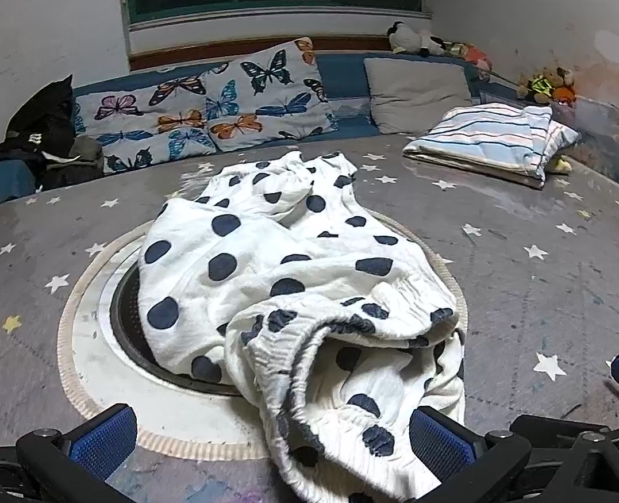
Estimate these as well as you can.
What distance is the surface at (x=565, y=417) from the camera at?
Roughly 20.4cm.
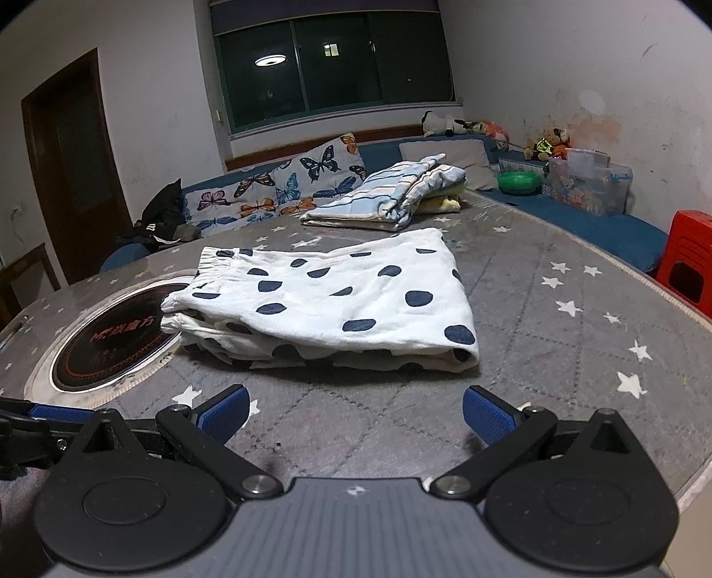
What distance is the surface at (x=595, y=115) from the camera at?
Roughly 122.1cm.
